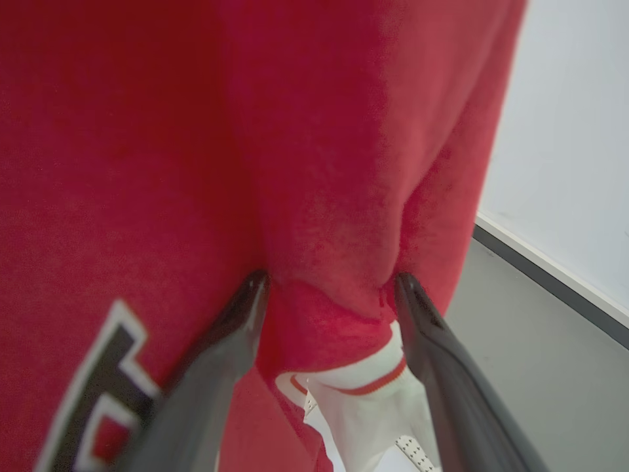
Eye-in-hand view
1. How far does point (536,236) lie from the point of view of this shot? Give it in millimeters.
679 millimetres
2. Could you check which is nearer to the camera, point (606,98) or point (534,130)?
Point (606,98)
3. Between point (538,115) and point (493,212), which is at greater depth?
Point (493,212)
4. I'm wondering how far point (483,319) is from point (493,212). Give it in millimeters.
306 millimetres
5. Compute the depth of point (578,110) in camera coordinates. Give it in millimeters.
533 millimetres
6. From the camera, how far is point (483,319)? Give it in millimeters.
592 millimetres
